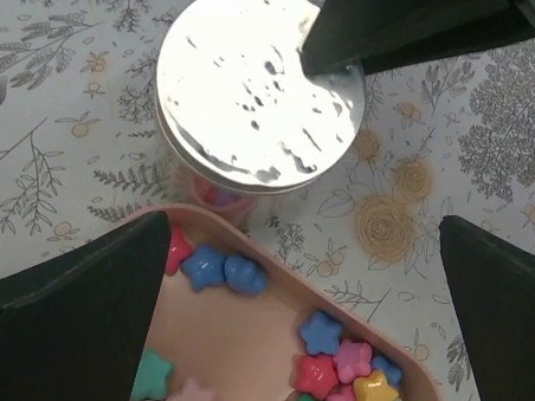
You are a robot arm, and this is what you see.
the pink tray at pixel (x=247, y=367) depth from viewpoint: 9in.
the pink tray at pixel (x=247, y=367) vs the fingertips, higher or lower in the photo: Lower.
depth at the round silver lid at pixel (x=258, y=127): 7in.
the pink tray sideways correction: 1in left.
